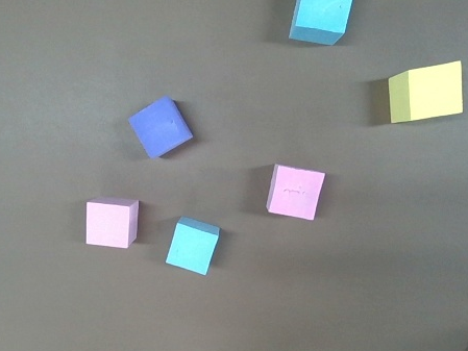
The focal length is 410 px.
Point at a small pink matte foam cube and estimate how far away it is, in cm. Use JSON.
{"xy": [294, 185], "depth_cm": 52.9}
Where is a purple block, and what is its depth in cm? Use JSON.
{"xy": [159, 127], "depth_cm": 52.8}
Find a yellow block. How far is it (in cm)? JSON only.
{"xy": [423, 92], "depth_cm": 48.7}
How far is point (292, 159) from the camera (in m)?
0.58
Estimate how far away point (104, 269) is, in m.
0.64
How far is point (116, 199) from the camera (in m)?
0.60
